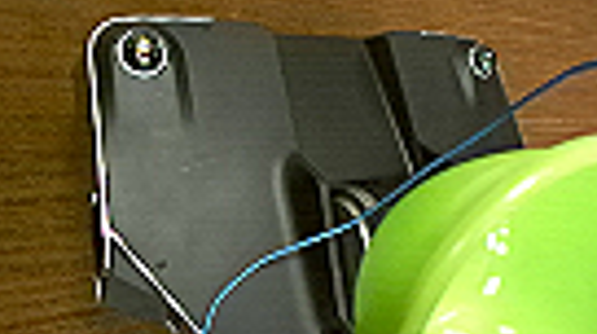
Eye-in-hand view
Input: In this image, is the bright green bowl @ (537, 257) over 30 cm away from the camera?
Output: No.
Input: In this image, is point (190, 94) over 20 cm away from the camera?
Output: Yes.
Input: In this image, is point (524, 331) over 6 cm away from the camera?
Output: Yes.
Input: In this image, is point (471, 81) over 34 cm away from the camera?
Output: Yes.
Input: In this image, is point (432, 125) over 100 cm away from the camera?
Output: No.
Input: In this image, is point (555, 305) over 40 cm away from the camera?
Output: No.
